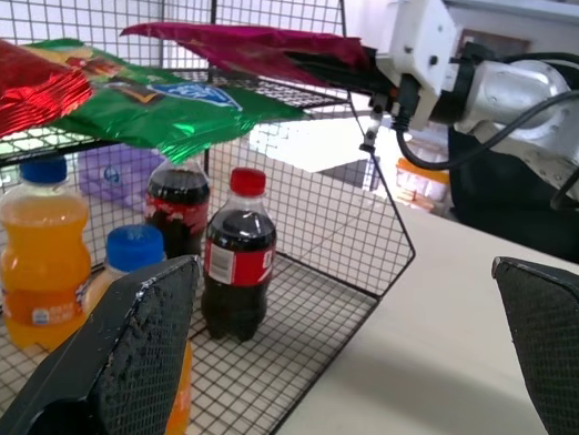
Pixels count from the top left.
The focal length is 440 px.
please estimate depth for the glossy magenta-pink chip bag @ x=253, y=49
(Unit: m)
0.310 m.

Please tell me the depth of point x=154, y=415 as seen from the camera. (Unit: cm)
Depth: 7.3 cm.

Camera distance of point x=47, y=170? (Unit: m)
0.297 m or so.

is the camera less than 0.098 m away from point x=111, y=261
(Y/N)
N

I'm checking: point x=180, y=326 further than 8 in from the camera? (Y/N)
N

